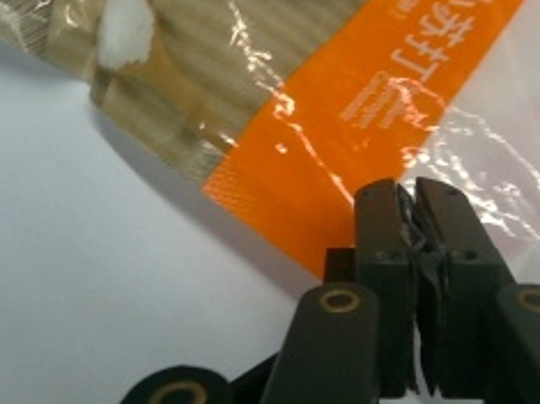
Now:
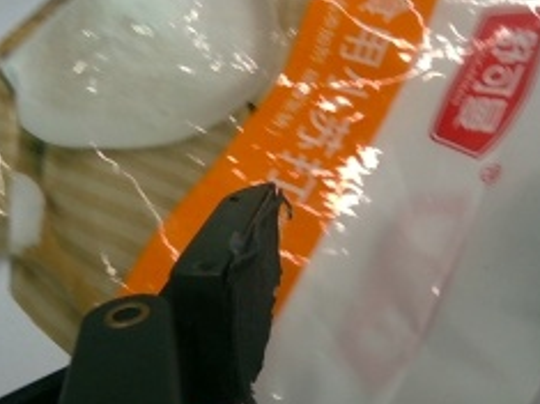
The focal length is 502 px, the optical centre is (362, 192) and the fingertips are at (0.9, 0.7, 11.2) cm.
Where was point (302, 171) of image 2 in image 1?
[424, 54]
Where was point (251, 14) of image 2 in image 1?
out of view
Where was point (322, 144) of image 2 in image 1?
[444, 34]
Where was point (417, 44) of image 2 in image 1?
out of view
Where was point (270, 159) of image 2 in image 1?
[393, 37]
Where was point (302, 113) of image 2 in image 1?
[426, 2]
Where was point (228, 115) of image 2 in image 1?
out of view
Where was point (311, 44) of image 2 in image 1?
out of view
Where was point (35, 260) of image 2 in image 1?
[138, 78]
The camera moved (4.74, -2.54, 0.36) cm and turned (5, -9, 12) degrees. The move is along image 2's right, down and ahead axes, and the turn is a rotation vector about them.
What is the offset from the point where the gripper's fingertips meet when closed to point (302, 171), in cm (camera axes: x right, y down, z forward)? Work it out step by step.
In image 1: (424, 54)
Lens distortion: small
With the camera's turn undone = (424, 54) rotated by (-5, 9, -12) degrees = (477, 79)
Parallax in x = 477 - 302 = 175 px
Pixels from centre = 477 - 362 = 115 px
Depth = (focal length × move right - pixels from centre × move ahead) / parallax = (502 × 4.74 - 115 × 0.36) / 175 = (2379.48 - 41.4) / 175 = 2338.08 / 175 = 13.4 cm
Right of the camera = (x - centre x) × depth / focal length = (302 - 362) × 13.4 / 502 = -1.6 cm
Down from the camera = (y - centre y) × depth / focal length = (171 - 192) × 13.4 / 502 = -0.6 cm
From the fingertips = (right, down, depth) - fingertips = (-1.6, -0.6, 13.4) - (0.9, 0.7, 11.2) = (-2.5, -1.3, 2.2) cm
Between the fingers? no
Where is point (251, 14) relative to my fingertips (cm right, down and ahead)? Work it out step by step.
In image 1: out of view, so can't triangulate
Estimated depth ≈ 15.4 cm
Right of the camera = (x - centre x) × depth / focal length = (251 - 362) × 15.4 / 502 = -3.4 cm
Down from the camera = (y - centre y) × depth / focal length = (14 - 192) × 15.4 / 502 = -5.5 cm
From the fingertips = (right, down, depth) - fingertips = (-3.4, -5.5, 15.4) - (0.9, 0.7, 11.2) = (-4.3, -6.2, 4.2) cm
Between the fingers? no
